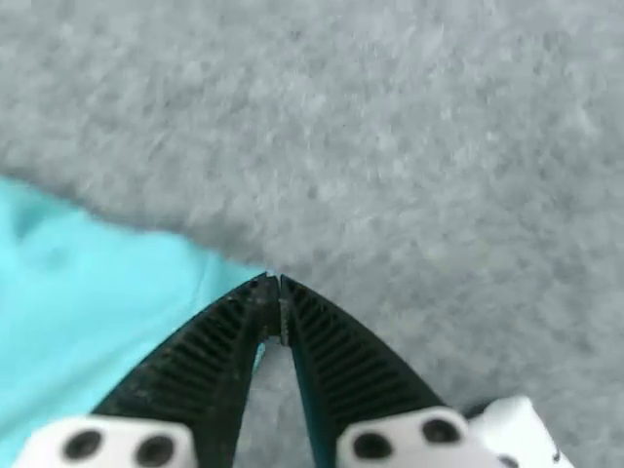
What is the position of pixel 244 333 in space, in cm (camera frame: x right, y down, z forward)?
(-1.5, 2.6, 10.6)

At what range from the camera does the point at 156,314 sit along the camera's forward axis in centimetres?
13.4

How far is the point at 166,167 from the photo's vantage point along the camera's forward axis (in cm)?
13.7

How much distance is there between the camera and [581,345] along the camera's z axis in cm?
17.7

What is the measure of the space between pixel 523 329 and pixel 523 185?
0.182 ft

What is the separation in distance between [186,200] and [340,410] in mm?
83

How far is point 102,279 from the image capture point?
0.439 feet

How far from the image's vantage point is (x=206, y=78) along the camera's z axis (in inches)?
5.28

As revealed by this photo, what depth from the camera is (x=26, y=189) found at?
13.0cm

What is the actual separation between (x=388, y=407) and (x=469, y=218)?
93 millimetres

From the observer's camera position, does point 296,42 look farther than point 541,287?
No

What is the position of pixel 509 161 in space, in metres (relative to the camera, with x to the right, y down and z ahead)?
(0.071, -0.023, 0.156)

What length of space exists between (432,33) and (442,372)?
12.1cm

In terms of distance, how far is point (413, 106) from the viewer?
0.147 m

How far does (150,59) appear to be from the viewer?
0.131 metres

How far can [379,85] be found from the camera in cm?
14.4

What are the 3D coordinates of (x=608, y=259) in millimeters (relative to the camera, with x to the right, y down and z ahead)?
(117, 12, 171)

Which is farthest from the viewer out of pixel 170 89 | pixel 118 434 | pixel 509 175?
pixel 509 175

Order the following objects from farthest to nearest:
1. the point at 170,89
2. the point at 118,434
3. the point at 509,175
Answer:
the point at 509,175, the point at 170,89, the point at 118,434

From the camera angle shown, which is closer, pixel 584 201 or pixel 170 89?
pixel 170 89

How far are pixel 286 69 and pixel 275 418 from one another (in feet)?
0.393

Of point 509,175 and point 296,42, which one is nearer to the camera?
point 296,42
